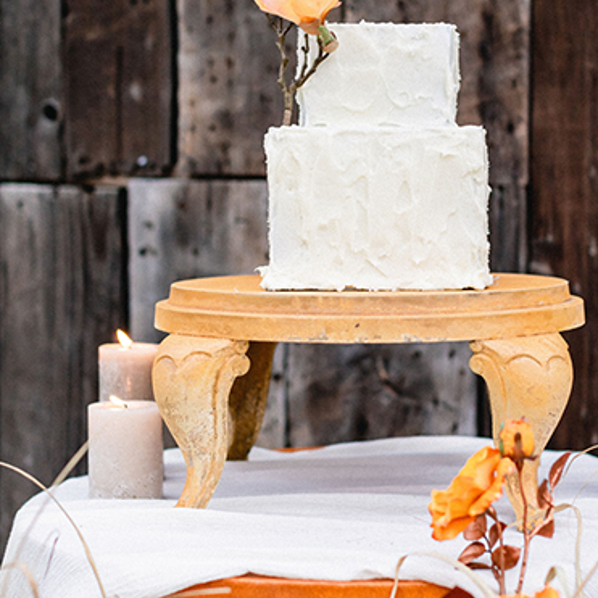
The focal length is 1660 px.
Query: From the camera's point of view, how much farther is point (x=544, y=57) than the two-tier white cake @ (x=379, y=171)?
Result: around 0.56 meters
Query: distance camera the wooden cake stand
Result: around 1.57 meters
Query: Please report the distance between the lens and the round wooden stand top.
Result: around 1.57 meters
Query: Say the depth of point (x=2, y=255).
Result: around 2.29 meters
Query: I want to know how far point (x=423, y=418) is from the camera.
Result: around 2.21 meters
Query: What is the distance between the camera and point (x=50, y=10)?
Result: around 2.27 meters
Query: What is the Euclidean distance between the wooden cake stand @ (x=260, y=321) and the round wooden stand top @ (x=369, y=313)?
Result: around 0.10 meters
